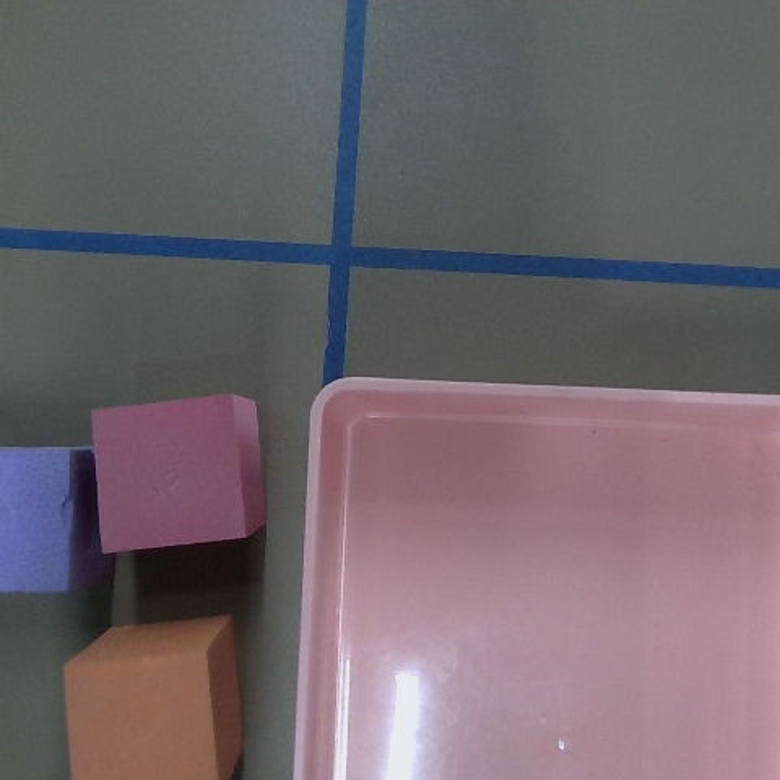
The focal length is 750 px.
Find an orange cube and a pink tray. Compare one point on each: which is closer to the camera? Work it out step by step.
Orange cube: pixel (153, 697), depth ~ 30.8 cm
Pink tray: pixel (567, 584), depth ~ 36.3 cm
Depths: 30.8 < 36.3
Answer: orange cube
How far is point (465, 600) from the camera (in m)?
0.363
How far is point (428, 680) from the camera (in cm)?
36.1
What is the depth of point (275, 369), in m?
0.372
